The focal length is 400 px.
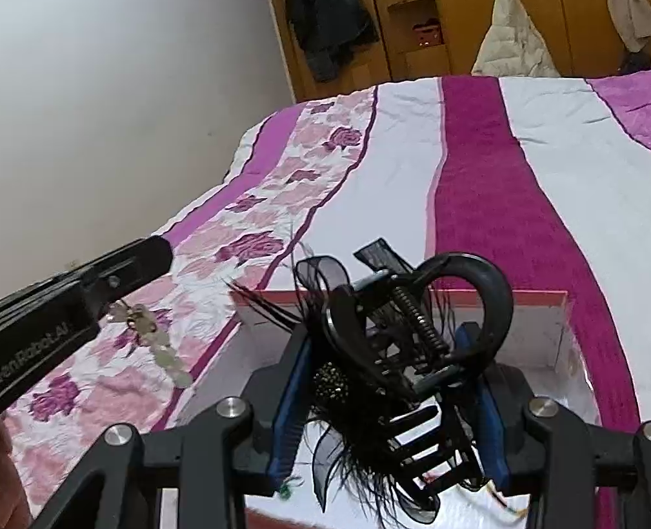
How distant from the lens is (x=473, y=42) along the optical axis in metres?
2.030

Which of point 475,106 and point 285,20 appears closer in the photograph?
point 475,106

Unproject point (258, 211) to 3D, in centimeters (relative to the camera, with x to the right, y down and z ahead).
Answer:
(-13.3, -10.2, 76.5)

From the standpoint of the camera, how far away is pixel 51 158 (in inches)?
53.77

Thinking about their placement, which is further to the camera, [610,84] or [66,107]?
[66,107]

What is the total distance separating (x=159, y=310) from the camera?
508mm

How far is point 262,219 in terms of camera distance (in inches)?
28.39

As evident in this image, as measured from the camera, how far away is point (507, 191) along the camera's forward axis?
57.2cm

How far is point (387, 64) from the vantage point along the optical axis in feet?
8.987

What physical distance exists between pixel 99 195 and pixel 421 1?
97.11 inches

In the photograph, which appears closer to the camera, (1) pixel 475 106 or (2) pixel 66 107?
(1) pixel 475 106

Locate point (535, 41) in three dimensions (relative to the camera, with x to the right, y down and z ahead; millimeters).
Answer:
(1219, -1327, 1837)

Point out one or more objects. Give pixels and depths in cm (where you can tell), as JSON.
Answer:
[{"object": "black hair clip", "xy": [415, 366], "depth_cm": 10.7}, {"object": "bead bracelet", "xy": [151, 333]}, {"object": "box", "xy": [567, 333], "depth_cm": 23.6}]

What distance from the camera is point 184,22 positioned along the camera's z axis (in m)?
2.003

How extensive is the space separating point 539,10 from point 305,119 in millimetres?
1783

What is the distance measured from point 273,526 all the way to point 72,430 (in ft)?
0.916

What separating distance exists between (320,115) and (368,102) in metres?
0.153

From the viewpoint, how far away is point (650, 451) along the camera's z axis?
5.1 cm
